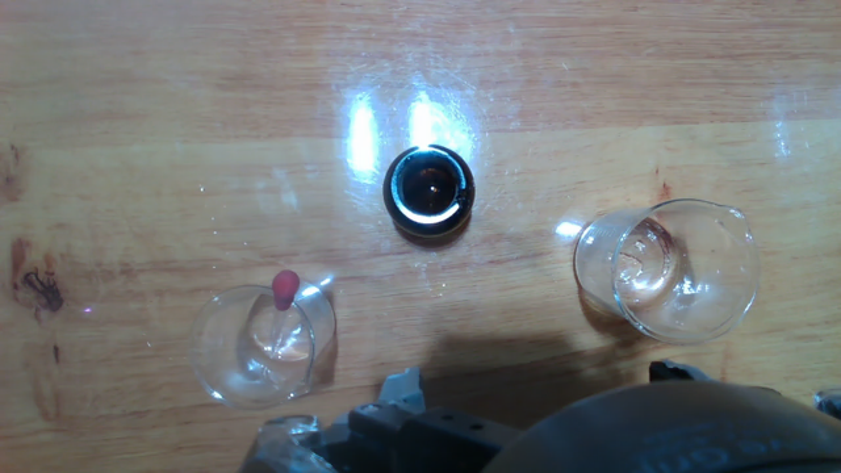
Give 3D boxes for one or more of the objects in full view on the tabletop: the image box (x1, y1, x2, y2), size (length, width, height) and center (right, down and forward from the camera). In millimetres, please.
1. clear glass beaker: [574, 200, 760, 344], [129, 91, 96], [170, 24, 375] mm

